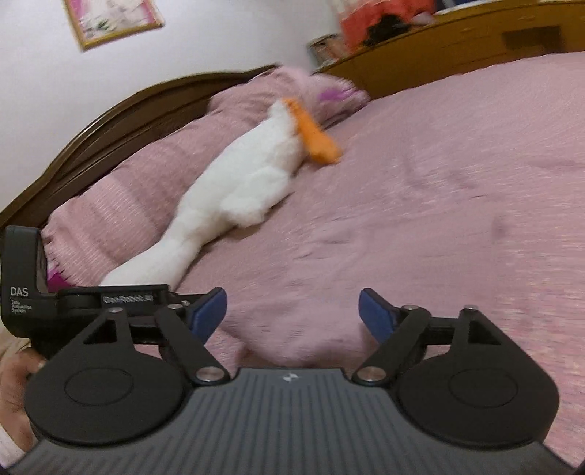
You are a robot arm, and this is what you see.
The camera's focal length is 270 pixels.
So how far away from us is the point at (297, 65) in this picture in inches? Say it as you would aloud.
eighty-four inches

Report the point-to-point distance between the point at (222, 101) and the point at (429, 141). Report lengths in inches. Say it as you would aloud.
thirty-four inches

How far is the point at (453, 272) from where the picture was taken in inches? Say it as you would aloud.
nine inches

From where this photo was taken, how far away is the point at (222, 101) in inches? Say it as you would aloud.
forty-one inches

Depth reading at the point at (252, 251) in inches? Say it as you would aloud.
twenty-one inches

